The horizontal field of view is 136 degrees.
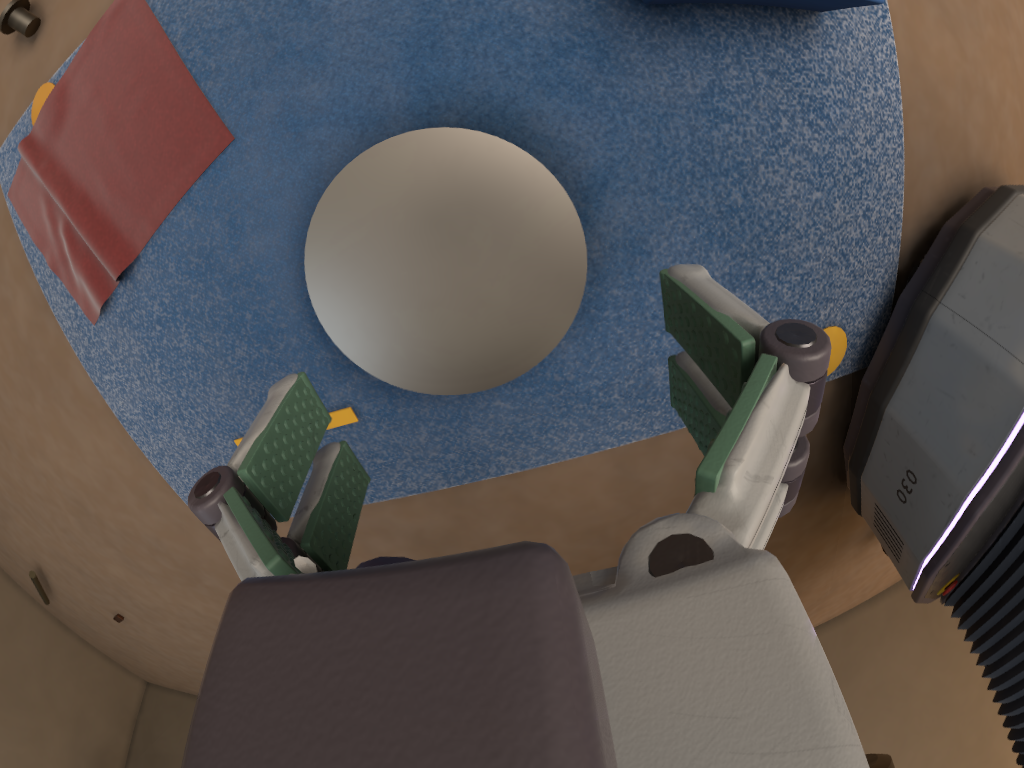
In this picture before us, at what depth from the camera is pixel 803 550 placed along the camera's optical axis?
0.674m

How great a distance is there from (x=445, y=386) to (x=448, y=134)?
0.187m

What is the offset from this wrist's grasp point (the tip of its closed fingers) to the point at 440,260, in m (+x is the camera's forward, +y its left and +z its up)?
(0.145, 0.043, 0.084)

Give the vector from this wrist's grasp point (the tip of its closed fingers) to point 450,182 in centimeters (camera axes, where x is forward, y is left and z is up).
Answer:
(11.6, 3.4, 12.9)

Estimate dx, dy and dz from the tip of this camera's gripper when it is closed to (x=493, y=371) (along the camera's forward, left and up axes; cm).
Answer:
(19.6, 0.9, 1.1)

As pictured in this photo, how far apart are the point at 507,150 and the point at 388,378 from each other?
190 millimetres

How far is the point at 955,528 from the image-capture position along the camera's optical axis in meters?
0.243

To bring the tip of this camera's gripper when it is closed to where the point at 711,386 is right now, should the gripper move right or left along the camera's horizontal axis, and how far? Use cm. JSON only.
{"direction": "right", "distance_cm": 6.2}

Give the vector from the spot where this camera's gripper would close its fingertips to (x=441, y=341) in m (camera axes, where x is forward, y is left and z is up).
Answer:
(0.179, 0.047, 0.033)

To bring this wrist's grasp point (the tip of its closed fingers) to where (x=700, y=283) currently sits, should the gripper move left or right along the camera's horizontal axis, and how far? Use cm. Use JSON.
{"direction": "right", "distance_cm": 5.4}

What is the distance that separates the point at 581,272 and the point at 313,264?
0.188 metres

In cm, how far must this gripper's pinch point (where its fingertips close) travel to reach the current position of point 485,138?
18.4

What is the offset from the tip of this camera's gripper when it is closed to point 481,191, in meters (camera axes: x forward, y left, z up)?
(0.121, 0.014, 0.124)

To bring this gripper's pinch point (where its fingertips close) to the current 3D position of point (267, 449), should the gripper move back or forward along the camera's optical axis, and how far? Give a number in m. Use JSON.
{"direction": "back", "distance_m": 0.037}

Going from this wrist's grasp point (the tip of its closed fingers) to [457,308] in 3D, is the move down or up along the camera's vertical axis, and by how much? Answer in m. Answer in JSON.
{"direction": "up", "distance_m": 0.055}

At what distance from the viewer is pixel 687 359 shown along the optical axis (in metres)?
0.127

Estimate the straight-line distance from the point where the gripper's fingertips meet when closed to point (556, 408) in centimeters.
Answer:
28.2

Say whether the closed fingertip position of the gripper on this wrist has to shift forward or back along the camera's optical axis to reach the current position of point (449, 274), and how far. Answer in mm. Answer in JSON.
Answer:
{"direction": "forward", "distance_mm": 151}

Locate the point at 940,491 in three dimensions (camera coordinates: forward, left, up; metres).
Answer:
(0.269, -0.426, -0.107)

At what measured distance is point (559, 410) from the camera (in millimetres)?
414
